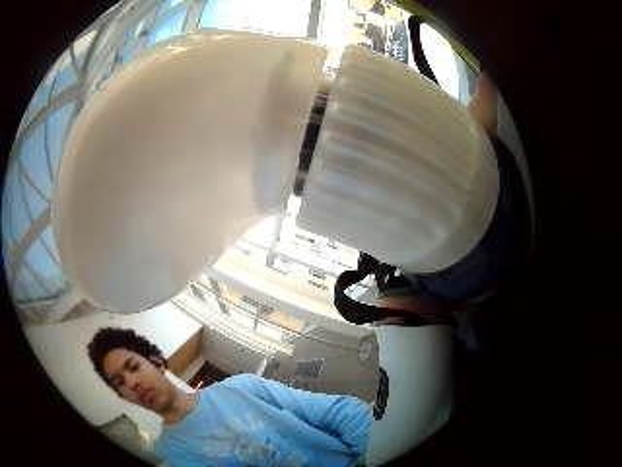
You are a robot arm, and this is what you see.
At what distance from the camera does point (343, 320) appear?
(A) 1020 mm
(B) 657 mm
(A) 1020 mm
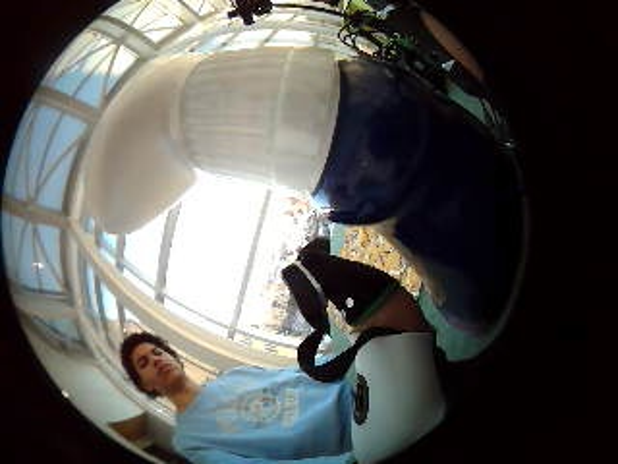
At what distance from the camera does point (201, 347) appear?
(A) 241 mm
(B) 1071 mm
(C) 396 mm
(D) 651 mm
(B) 1071 mm
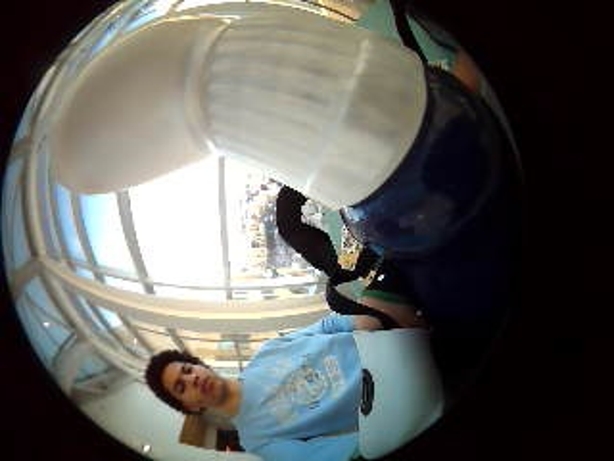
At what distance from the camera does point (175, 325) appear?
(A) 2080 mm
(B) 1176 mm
(B) 1176 mm
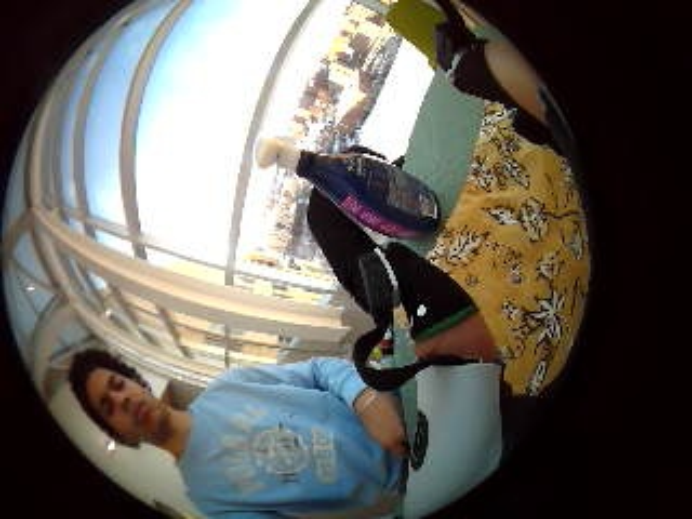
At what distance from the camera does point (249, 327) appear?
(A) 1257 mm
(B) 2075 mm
(A) 1257 mm
